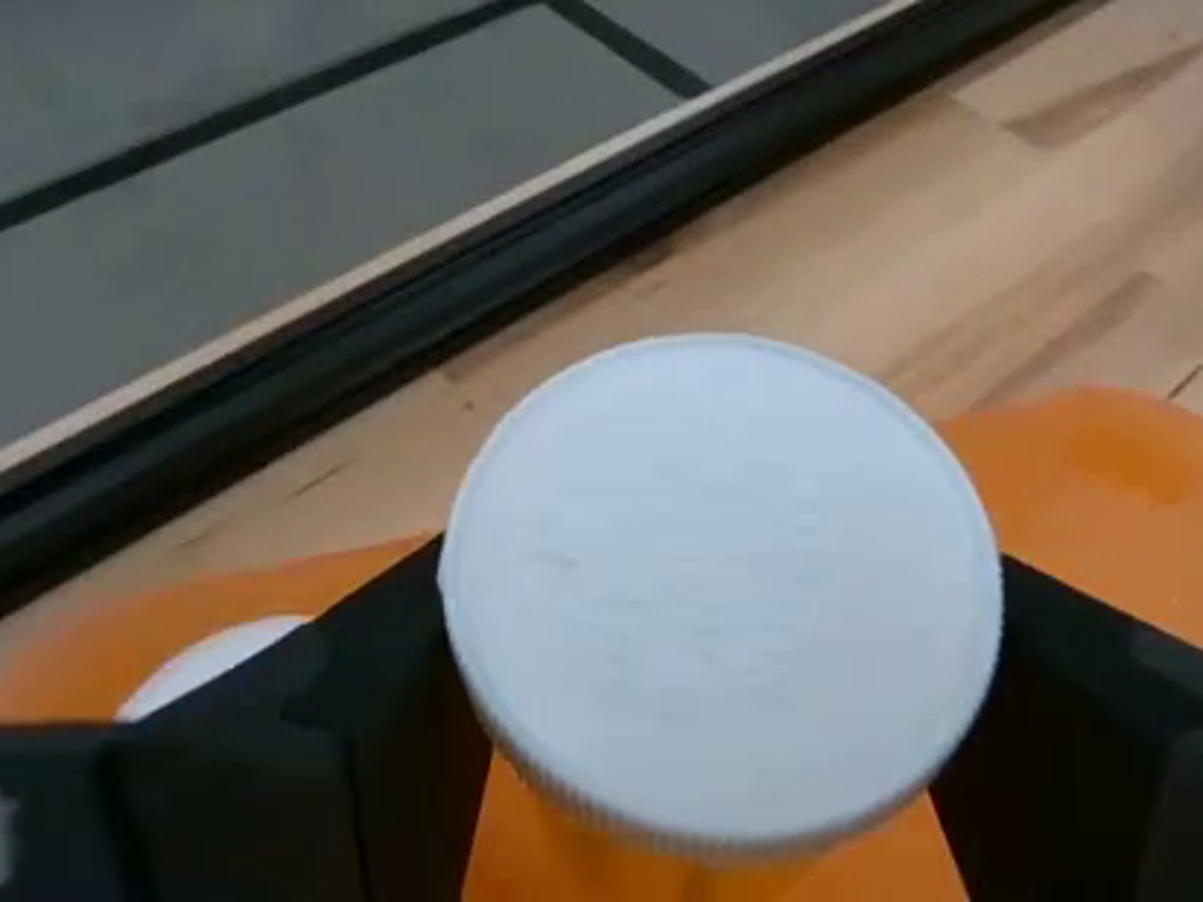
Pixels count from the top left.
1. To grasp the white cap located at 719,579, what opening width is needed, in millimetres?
44 millimeters
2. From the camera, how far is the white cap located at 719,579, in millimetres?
75 millimeters
